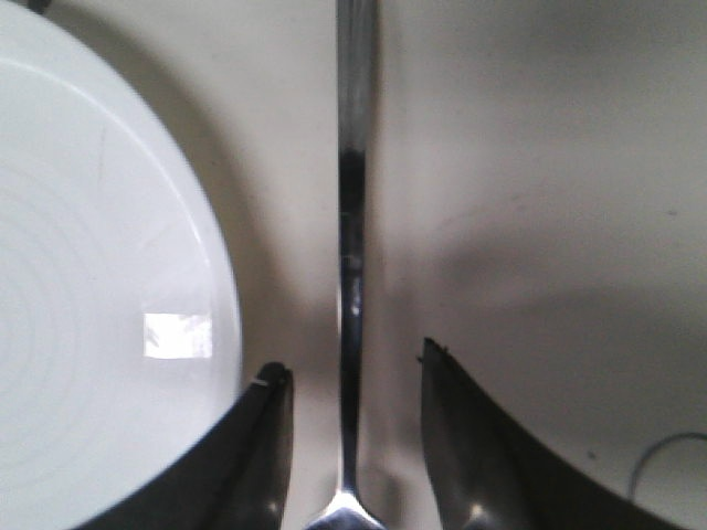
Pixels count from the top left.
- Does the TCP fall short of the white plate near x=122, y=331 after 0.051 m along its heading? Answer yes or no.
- No.
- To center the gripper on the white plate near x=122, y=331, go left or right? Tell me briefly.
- Going by the photo, left.
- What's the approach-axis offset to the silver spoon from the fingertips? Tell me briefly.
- About 0.010 m along the axis.
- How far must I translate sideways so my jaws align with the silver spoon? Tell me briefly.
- Estimate: 0.004 m to the left.
